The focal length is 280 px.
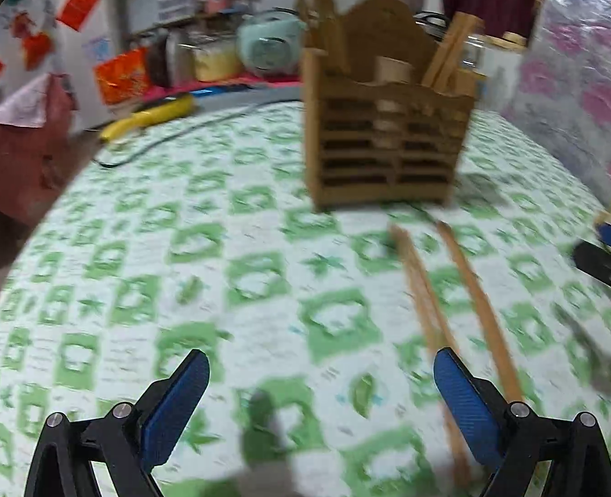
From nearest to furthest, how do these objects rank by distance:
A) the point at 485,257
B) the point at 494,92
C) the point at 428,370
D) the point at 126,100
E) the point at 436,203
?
the point at 428,370 → the point at 485,257 → the point at 436,203 → the point at 494,92 → the point at 126,100

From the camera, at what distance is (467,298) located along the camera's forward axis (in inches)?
6.91

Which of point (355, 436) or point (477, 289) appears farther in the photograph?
point (477, 289)

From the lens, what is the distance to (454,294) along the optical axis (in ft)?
0.588

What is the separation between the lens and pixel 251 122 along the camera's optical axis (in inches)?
16.83

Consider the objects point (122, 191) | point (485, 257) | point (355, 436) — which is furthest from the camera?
point (122, 191)

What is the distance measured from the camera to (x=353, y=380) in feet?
0.453

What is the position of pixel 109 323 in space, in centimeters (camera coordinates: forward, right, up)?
(15.9, -14.1, -4.9)

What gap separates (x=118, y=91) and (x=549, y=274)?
216.6cm

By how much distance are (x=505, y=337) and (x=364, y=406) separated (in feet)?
0.373

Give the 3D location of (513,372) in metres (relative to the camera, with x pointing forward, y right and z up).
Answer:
(0.130, 0.133, -0.077)

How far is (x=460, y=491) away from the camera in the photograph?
85mm

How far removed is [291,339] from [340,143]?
0.488 ft

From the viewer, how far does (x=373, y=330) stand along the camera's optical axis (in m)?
0.160

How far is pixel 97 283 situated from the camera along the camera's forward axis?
0.184m

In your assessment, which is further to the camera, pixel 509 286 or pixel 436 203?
pixel 436 203

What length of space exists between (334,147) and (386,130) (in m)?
0.044

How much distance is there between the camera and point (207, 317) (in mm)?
166

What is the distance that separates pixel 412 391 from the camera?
13.1cm

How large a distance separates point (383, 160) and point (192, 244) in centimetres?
17.2

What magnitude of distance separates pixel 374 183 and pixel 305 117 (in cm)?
8.5

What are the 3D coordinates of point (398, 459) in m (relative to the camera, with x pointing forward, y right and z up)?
(0.104, 0.045, -0.104)

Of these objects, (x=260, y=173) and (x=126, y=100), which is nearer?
(x=260, y=173)
